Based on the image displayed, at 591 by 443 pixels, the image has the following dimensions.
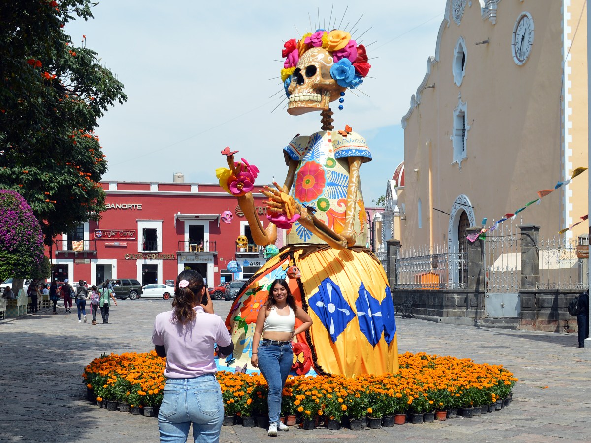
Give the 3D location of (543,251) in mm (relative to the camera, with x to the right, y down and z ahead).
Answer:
(6650, 812, 18328)

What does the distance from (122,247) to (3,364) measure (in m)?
37.5

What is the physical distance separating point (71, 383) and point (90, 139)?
53.8 feet

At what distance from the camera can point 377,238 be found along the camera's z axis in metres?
39.9

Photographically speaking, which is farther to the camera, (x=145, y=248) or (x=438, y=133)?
(x=145, y=248)

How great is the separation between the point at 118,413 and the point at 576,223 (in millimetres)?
14108

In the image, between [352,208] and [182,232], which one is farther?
[182,232]

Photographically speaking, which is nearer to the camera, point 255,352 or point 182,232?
point 255,352

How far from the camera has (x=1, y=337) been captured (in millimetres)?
15578

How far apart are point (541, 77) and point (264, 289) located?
1662 centimetres

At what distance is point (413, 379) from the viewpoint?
277 inches

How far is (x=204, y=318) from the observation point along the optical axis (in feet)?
13.5

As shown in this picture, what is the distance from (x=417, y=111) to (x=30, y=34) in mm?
27016

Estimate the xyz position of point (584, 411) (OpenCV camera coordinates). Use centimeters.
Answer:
(307, 202, 725)

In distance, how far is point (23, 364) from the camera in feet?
35.5

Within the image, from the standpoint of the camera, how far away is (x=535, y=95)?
21.1 metres

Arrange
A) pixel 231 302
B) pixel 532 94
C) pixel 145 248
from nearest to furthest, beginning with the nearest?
pixel 532 94
pixel 231 302
pixel 145 248

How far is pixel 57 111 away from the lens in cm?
912

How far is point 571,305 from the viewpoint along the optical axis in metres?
14.7

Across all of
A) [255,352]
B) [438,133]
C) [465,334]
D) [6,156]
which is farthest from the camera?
[438,133]

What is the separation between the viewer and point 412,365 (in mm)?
8414

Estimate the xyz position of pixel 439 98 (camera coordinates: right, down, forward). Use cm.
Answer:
(610, -525, 2906)

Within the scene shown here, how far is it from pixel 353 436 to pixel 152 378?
2.28 metres
